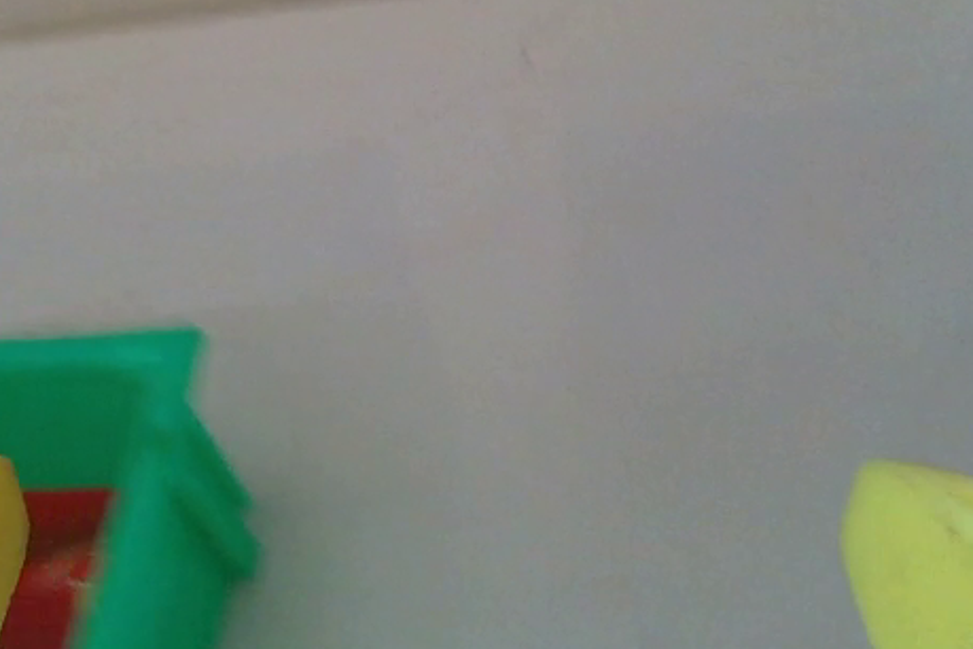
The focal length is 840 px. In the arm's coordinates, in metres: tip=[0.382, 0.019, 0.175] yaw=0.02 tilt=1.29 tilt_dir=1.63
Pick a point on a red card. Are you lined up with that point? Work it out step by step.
Red card: at (45, 586)
Where the gripper would land if it went straight down: below the image
Error right in the image: about -0.134 m
Error up in the image: about 0.054 m
Image right, in the arm's axes = (cos(yaw), sin(yaw)) = (cos(0.02), sin(0.02)) = (1.000, 0.020)
Image up, in the arm's axes = (-sin(yaw), cos(yaw)) = (-0.020, 1.000)
Move = error right * image right + error up * image up = -0.134 * (1.000, 0.020) + 0.054 * (-0.020, 1.000) = (-0.135, 0.051) m
New position = tip + move = (0.382, 0.019) + (-0.135, 0.051) = (0.247, 0.070) m
Length of the move = sqrt((-0.135)^2 + 0.051^2) = 0.144 m
Lined up (within 0.02 m)? 0.144 >= 0.02, so no
